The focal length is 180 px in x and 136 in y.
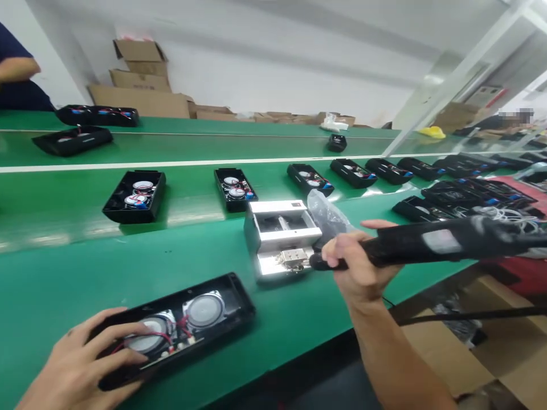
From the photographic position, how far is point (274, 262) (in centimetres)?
34.6

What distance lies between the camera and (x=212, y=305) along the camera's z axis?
286 millimetres

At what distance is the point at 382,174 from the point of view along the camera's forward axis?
3.002 ft

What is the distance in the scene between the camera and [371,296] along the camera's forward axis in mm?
192

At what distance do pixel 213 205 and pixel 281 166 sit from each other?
0.385 m

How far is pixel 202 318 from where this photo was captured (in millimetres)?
271

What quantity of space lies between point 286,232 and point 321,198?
0.400 feet

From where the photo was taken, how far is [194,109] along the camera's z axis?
7.583 ft

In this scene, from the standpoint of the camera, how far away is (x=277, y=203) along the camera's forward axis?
1.284ft

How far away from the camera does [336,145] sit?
1114 mm

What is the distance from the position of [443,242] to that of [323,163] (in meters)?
0.821

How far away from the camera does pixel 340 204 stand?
863 millimetres

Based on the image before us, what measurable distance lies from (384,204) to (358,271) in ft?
2.477

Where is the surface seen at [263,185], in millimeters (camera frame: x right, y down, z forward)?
(-41, -108, 736)

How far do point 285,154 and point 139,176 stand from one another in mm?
882

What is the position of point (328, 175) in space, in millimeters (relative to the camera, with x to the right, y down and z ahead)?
(279, -198, 904)

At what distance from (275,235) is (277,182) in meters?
0.473

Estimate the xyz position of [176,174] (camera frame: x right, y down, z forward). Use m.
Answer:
(-0.368, -0.153, 0.673)
